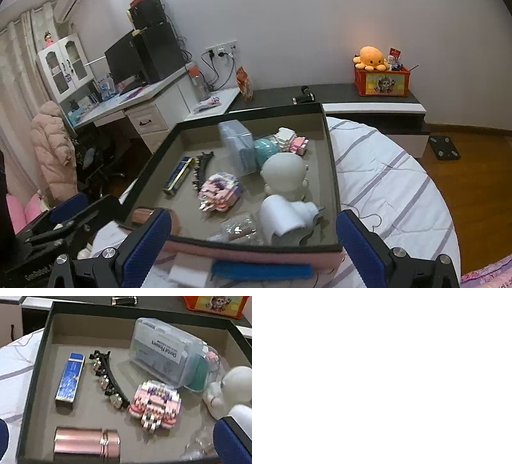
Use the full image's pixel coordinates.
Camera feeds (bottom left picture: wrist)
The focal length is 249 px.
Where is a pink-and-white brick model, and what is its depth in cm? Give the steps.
Pixel: (157, 404)
Opposite edges: (133, 398), (178, 416)
Span in pixels = sqrt((178 - 133)^2 + (416 - 398)^2) = 48 px
True span ≈ 5.2 cm
Depth = focal length * true span / span in pixels = 249 * 5.2 / 48 = 27.0 cm
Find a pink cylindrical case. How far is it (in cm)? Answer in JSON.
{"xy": [86, 445], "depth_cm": 18.2}
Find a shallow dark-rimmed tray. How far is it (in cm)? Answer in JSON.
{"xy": [34, 388], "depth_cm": 22.6}
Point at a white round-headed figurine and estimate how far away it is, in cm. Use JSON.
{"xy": [238, 384], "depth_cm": 24.0}
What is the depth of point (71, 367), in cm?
29.3
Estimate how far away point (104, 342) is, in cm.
36.1
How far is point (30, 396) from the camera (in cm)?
20.7
